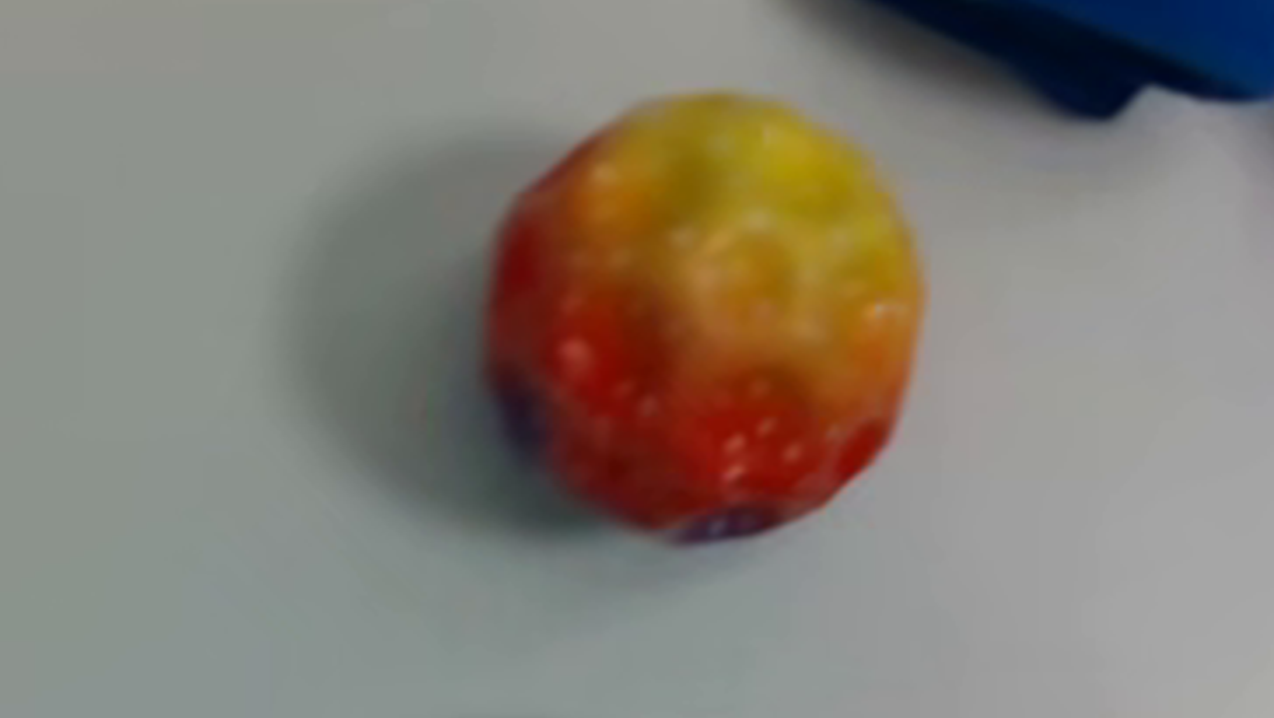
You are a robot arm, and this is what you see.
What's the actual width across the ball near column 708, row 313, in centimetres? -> 6.8 centimetres
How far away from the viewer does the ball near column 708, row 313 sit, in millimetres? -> 318 millimetres
